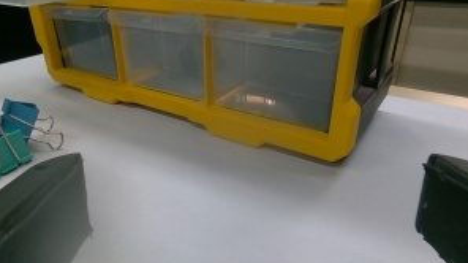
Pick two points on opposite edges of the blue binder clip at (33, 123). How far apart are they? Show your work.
Physical span ≈ 5.7 cm
Opposite edges: (2, 112), (61, 133)
Apparent span = √((61 - 2)² + (133 - 112)²) = 63 px
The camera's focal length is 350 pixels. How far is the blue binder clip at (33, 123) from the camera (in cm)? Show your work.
Depth = focal length · physical span / apparent span = 350 · 5.7 / 63 = 31.7 cm
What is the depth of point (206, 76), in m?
0.314
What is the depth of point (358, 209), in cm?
23.0
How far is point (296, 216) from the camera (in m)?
0.225
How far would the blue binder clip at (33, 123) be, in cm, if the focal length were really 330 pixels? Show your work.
Depth = focal length · physical span / apparent span = 330 · 5.7 / 63 = 29.9 cm
